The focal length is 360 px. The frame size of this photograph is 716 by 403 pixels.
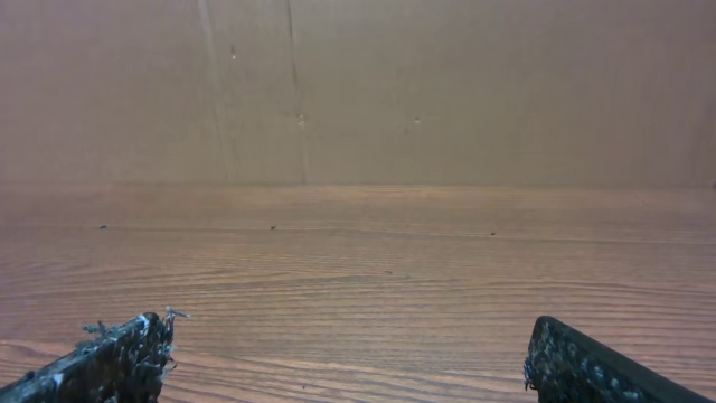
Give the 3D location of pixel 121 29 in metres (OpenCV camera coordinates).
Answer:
(-0.379, -0.275, 0.583)

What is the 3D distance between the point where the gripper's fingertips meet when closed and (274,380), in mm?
236

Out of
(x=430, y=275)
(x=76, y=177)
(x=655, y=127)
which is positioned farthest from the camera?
(x=76, y=177)

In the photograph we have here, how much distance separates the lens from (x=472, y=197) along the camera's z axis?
1.883ft

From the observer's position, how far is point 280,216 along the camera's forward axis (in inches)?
21.41

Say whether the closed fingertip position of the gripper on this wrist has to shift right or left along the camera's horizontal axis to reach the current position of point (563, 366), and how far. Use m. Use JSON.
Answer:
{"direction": "right", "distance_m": 0.047}

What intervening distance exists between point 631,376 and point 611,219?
52.6 cm

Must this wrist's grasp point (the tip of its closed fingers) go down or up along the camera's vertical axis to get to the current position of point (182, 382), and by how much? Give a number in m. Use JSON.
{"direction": "down", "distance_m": 0.115}

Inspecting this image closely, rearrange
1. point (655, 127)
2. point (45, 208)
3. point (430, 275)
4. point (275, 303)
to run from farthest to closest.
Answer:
point (45, 208) > point (655, 127) > point (430, 275) > point (275, 303)

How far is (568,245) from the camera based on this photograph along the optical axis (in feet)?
1.454

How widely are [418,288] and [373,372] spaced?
0.114 meters

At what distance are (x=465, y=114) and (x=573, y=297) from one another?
0.317m

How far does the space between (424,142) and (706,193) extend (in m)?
0.435

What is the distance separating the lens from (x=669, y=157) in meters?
0.563

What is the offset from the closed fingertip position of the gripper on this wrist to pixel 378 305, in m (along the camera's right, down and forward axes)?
(0.024, 0.071, 0.270)

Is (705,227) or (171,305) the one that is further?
(705,227)

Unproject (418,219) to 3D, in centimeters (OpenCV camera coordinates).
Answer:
(9.1, 2.9, 51.8)

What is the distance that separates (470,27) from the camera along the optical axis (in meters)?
0.524

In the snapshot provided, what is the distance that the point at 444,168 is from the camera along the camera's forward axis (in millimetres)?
613

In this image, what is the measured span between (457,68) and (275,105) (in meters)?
0.294

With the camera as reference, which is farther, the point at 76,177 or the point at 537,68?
the point at 76,177

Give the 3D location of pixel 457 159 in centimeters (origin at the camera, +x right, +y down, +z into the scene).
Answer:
(17.0, -6.7, 60.4)

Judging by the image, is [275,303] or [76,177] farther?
[76,177]

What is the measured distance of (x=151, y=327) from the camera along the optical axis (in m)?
0.083

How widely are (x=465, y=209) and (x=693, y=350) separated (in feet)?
0.948

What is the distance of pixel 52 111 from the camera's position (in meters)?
0.656

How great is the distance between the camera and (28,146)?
692 mm
